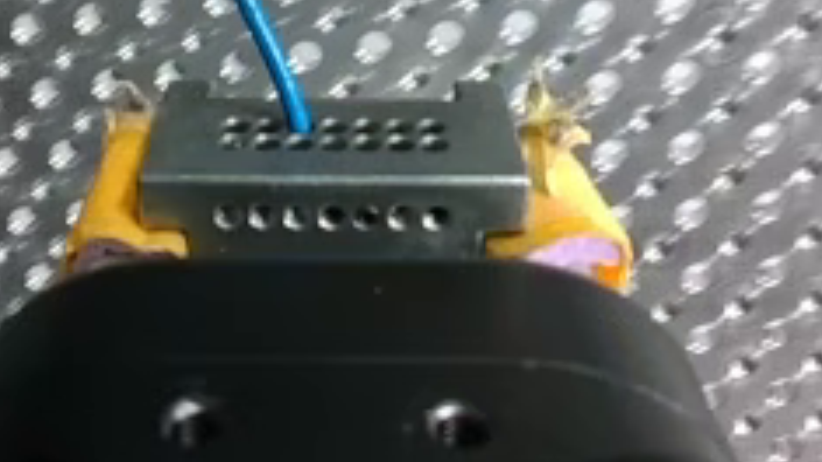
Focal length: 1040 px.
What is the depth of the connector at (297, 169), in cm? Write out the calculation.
Real span: about 4.2 cm
Endpoints: (145, 169), (522, 169)
Apparent span = 522 - 145 = 377 px
Depth = focal length * real span / apparent span = 1040 * 4.2 / 377 = 11.6 cm
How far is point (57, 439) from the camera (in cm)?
7.2
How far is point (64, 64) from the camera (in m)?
0.31
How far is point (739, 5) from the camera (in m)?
0.27
